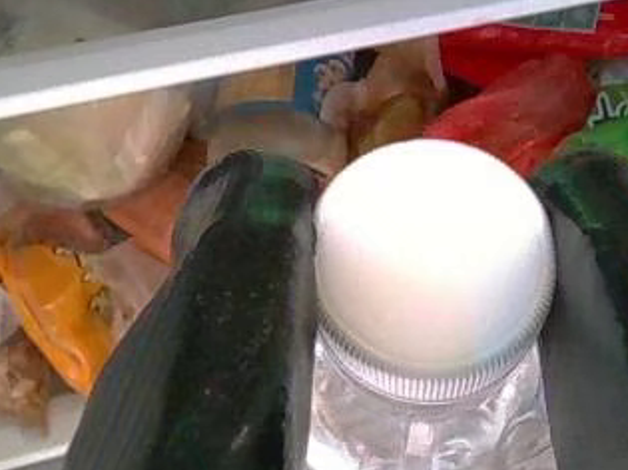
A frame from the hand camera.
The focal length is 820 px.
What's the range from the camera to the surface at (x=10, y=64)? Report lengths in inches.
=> Approximately 12.4 in.
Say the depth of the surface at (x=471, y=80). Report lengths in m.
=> 0.451 m or so.
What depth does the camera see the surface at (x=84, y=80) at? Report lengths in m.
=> 0.306 m or so.
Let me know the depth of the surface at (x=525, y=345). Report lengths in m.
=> The camera is 0.087 m from the surface at (x=525, y=345).
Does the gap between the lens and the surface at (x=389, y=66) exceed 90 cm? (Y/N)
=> N
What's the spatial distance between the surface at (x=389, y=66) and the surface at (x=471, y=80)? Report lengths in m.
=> Looks like 0.048 m.
